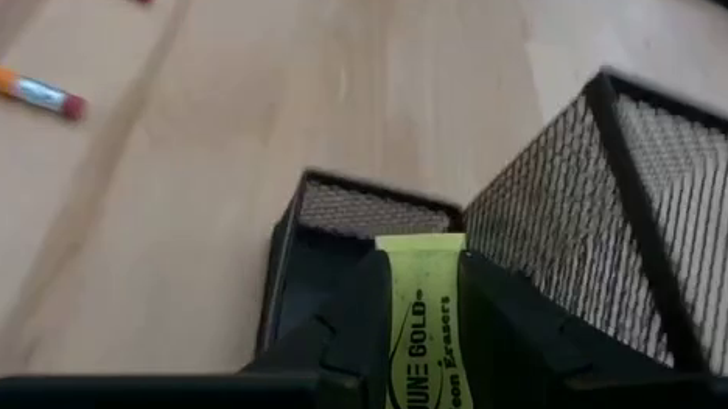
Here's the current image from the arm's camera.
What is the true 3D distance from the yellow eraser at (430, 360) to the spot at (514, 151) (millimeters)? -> 169
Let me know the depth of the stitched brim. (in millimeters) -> Not visible.
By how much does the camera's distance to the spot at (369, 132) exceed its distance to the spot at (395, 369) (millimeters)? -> 118
